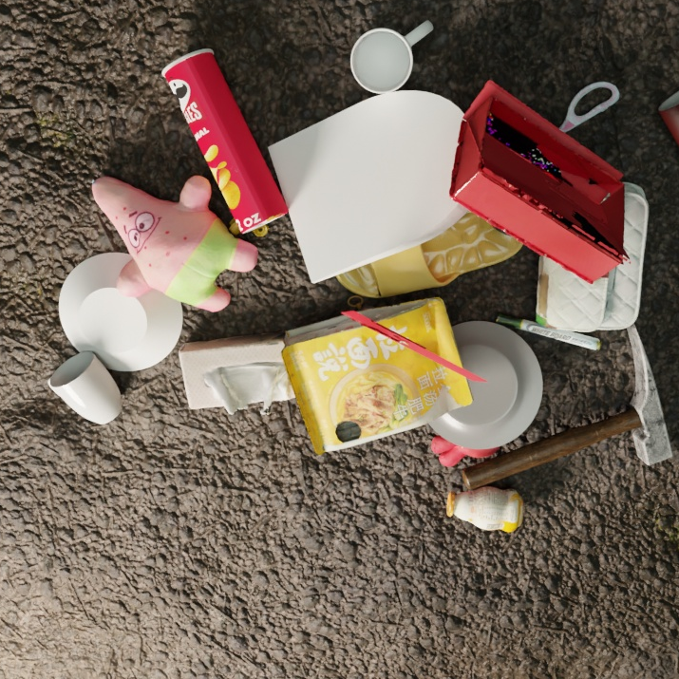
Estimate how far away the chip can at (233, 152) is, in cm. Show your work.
Opposite edges: (184, 56), (266, 225)
Actual span across the view ≈ 23.7 cm
Span in pixels = sqrt((266 - 184)^2 + (225 - 56)^2) = 188 px
Focal length ≈ 870 px
Distance from the camera = focal length * actual span / span in pixels = 870 * 23.7 / 188 = 109.7 cm
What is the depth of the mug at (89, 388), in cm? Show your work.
Opposite edges: (63, 362), (117, 416)
Actual span across the view ≈ 10.8 cm
Span in pixels = sqrt((117 - 63)^2 + (416 - 362)^2) = 76 px
Distance from the camera = focal length * actual span / span in pixels = 870 * 10.8 / 76 = 123.6 cm
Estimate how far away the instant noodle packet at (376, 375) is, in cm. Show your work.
Opposite edges: (295, 396), (458, 349)
Actual span across the view ≈ 22.4 cm
Span in pixels = sqrt((458 - 295)^2 + (396 - 349)^2) = 170 px
Distance from the camera = focal length * actual span / span in pixels = 870 * 22.4 / 170 = 114.6 cm
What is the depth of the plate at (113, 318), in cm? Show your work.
Opposite edges: (71, 270), (165, 358)
Actual span across the view ≈ 17.8 cm
Span in pixels = sqrt((165 - 71)^2 + (358 - 270)^2) = 129 px
Distance from the camera = focal length * actual span / span in pixels = 870 * 17.8 / 129 = 120.0 cm
